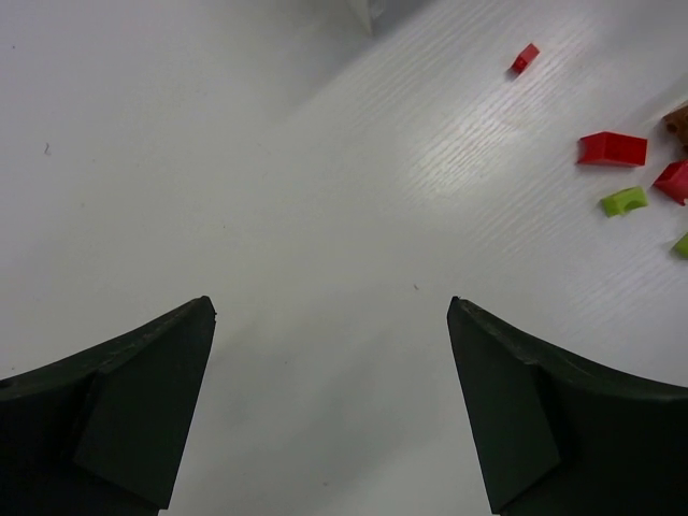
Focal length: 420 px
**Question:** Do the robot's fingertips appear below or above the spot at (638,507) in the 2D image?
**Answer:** above

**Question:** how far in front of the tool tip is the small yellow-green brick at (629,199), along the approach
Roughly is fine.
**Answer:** 10 cm

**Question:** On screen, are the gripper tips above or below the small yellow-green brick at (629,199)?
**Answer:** below

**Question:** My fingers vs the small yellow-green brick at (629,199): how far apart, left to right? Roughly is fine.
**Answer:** 17 cm to the right

